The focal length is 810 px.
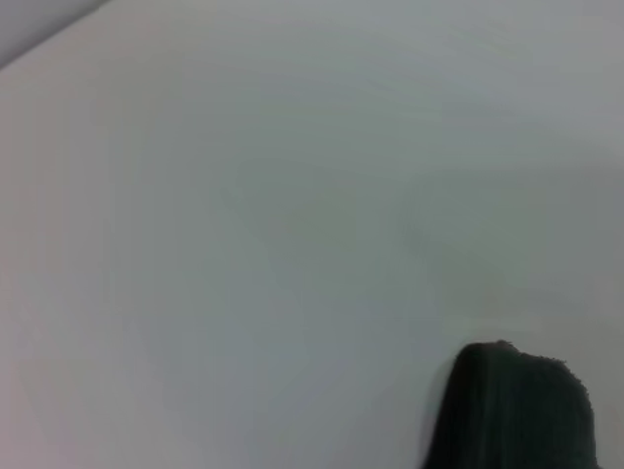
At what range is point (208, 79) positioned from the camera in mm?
322

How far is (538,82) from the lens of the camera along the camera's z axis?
1.061ft

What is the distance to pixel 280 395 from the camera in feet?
0.79

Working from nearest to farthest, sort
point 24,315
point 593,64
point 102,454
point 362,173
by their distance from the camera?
point 102,454
point 24,315
point 362,173
point 593,64

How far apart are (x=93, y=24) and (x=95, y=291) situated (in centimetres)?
13.0

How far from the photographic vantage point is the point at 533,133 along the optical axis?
0.31 metres

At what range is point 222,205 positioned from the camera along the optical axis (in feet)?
0.94

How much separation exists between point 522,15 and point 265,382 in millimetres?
201

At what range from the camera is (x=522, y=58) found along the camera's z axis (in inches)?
13.07

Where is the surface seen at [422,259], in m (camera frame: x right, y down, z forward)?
(0.037, 0.008, 0.272)

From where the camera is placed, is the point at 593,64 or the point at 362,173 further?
the point at 593,64

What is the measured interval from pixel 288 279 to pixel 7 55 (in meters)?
0.15

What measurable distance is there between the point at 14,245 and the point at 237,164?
8.0 cm

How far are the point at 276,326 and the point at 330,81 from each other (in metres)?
0.11

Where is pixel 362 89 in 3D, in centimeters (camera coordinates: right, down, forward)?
(2.0, -5.7, 32.0)

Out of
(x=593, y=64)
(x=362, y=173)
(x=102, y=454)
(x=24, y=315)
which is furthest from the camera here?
(x=593, y=64)

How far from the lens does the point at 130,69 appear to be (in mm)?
325

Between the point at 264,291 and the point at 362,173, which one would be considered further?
the point at 362,173

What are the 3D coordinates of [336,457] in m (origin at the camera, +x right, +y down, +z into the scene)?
(0.007, 0.063, 0.230)

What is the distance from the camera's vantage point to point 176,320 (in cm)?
25.7

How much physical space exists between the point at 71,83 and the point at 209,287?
10.9 centimetres

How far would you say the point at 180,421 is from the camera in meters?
0.24
